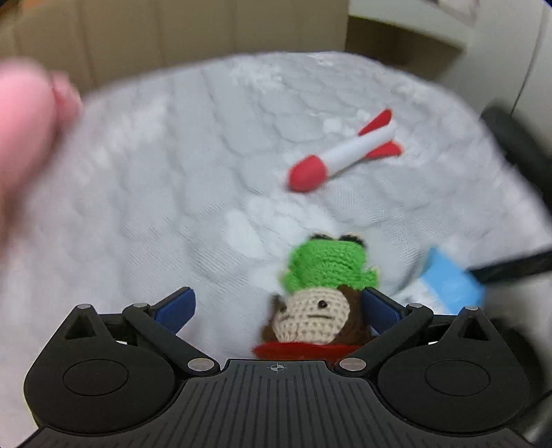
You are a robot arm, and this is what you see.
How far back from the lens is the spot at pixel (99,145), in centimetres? 29.4 centimetres
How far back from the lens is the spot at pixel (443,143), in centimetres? 32.8 centimetres
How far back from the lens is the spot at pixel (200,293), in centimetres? 18.8 centimetres
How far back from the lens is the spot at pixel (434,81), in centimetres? 115.6 centimetres
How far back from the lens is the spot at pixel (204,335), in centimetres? 16.9 centimetres
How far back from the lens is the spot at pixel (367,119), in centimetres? 34.7 centimetres
